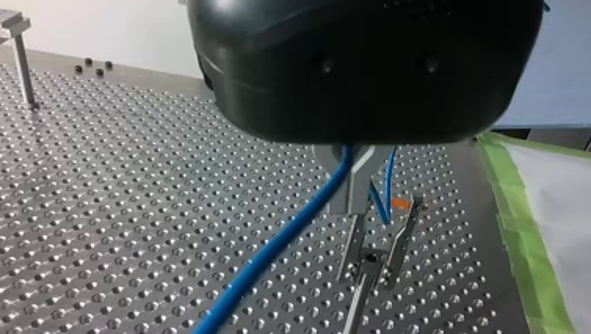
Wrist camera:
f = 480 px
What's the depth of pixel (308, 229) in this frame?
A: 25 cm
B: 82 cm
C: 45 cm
C: 45 cm
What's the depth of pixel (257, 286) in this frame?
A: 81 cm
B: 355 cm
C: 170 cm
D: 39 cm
D: 39 cm
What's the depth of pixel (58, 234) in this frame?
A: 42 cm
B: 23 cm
A: 42 cm
